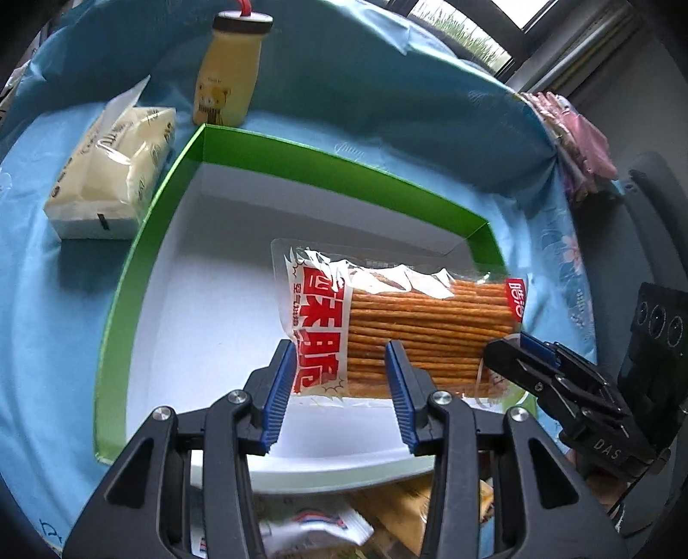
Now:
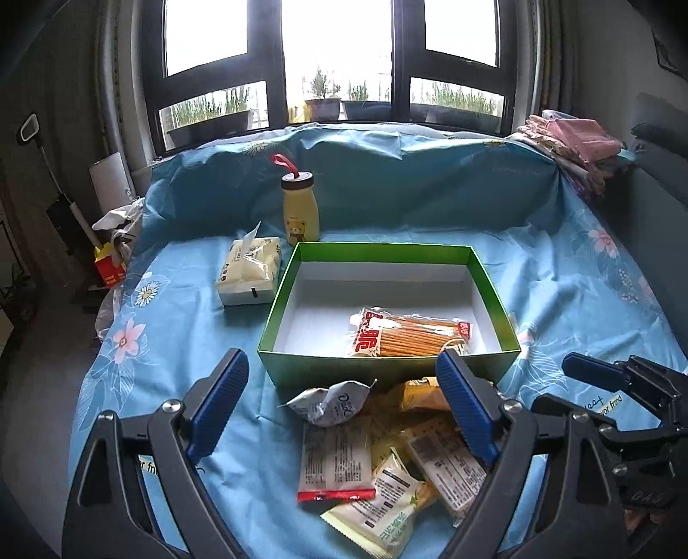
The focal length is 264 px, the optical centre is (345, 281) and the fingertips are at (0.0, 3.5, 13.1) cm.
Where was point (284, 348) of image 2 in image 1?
[147, 355]
